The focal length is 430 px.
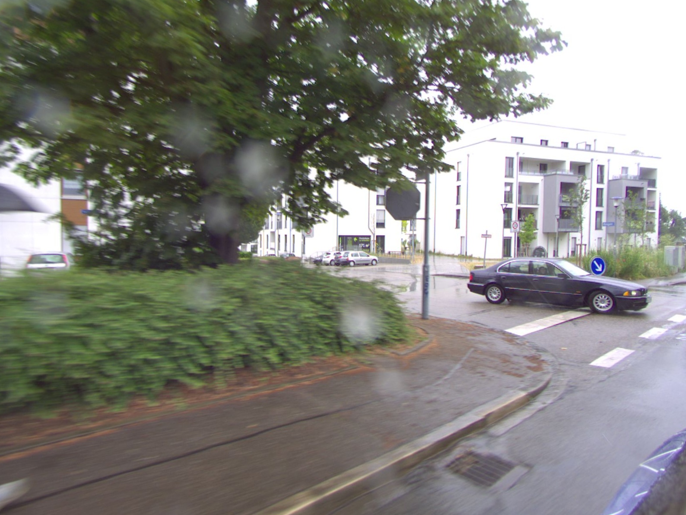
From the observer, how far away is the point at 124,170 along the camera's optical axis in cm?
889

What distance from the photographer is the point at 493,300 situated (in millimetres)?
13668

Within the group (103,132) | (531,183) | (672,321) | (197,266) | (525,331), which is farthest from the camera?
(531,183)

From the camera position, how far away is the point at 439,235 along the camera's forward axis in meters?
59.6

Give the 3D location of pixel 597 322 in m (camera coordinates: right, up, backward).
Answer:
(5.57, -1.37, -9.92)

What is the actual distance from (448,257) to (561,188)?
1524 centimetres

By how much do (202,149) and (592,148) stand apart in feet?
202

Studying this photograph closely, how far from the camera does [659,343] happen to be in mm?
7716

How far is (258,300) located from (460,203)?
177 feet

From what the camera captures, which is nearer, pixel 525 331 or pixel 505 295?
pixel 525 331

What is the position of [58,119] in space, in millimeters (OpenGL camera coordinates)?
(-2829, 1317, -4041)

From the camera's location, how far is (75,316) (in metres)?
3.36

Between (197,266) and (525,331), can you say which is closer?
(197,266)

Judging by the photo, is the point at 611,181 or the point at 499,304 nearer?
the point at 499,304

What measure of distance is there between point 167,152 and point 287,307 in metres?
4.99

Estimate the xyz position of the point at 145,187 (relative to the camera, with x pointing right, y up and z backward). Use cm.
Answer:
(-294, 100, -615)

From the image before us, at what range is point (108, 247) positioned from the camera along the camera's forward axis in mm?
7974

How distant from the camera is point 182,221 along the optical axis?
268 inches

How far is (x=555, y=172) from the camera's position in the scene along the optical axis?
53505 millimetres

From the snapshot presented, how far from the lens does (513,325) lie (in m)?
9.54

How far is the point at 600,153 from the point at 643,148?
339 inches

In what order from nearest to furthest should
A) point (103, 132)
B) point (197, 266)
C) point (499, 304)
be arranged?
point (103, 132)
point (197, 266)
point (499, 304)

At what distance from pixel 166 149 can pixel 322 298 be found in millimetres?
4819
